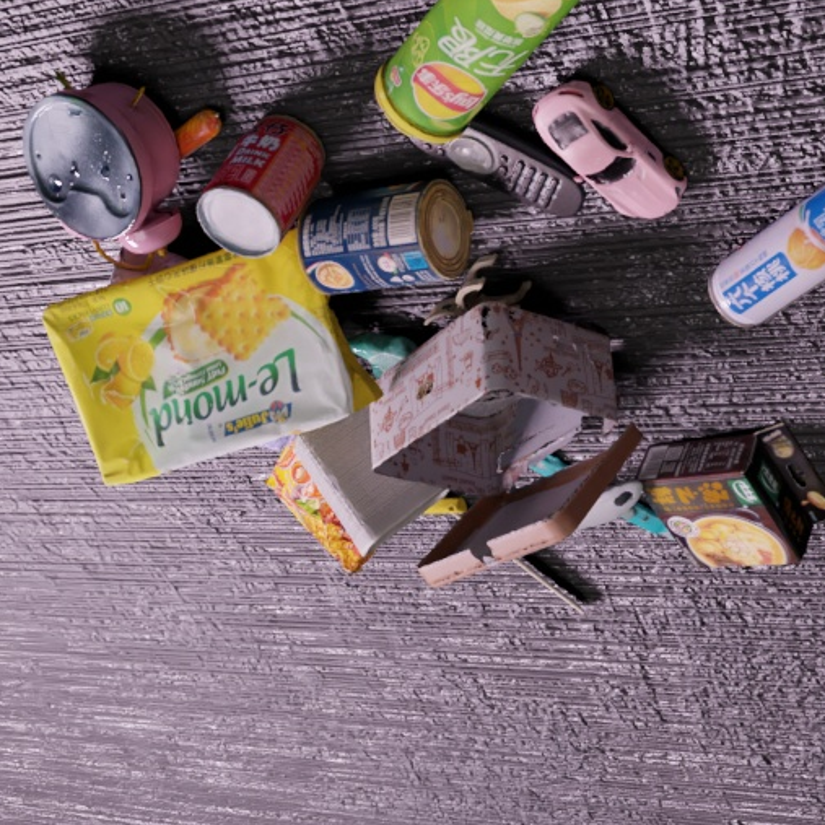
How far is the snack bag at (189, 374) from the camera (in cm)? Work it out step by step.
Edge pixels: (72, 398), (334, 313)
True size ≈ 21.7 cm
Size in the image = sqrt((334 - 72)^2 + (398 - 313)^2) = 275 px
Focal length ≈ 1490 px
Depth = focal length * true size / size in the image = 1490 * 21.7 / 275 = 117.6 cm
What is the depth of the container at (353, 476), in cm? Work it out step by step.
Edge pixels: (320, 427), (398, 531)
True size ≈ 11.0 cm
Size in the image = sqrt((398 - 320)^2 + (531 - 427)^2) = 130 px
Depth = focal length * true size / size in the image = 1490 * 11.0 / 130 = 126.1 cm
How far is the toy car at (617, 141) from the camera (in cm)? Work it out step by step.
Edge pixels: (550, 90), (671, 212)
True size ≈ 11.7 cm
Size in the image = sqrt((671 - 550)^2 + (212 - 90)^2) = 172 px
Depth = focal length * true size / size in the image = 1490 * 11.7 / 172 = 101.4 cm
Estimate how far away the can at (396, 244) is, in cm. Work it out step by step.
Edge pixels: (300, 250), (473, 226)
True size ≈ 13.0 cm
Size in the image = sqrt((473 - 300)^2 + (250 - 226)^2) = 175 px
Depth = focal length * true size / size in the image = 1490 * 13.0 / 175 = 110.7 cm
